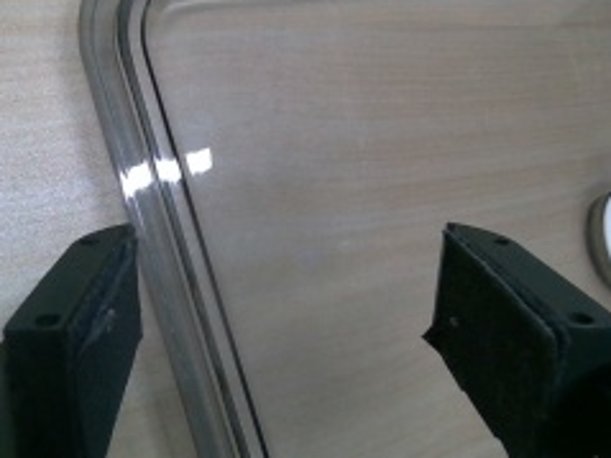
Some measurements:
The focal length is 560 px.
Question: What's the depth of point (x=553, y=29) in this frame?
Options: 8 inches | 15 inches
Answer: 8 inches

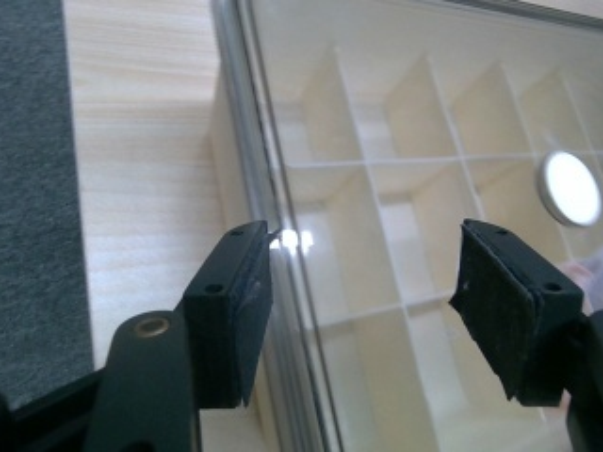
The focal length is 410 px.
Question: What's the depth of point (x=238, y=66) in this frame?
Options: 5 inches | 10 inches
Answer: 5 inches

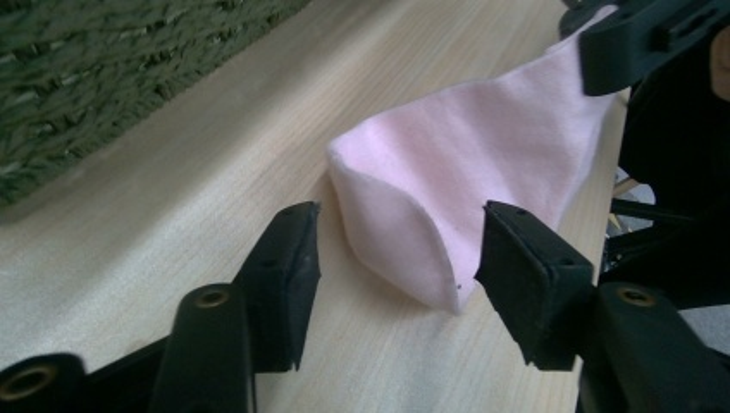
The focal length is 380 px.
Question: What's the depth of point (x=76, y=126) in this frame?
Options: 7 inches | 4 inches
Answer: 4 inches

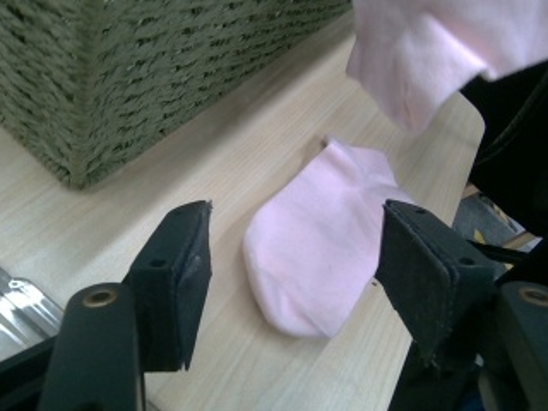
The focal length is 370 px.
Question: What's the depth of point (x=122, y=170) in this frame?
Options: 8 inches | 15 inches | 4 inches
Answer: 8 inches

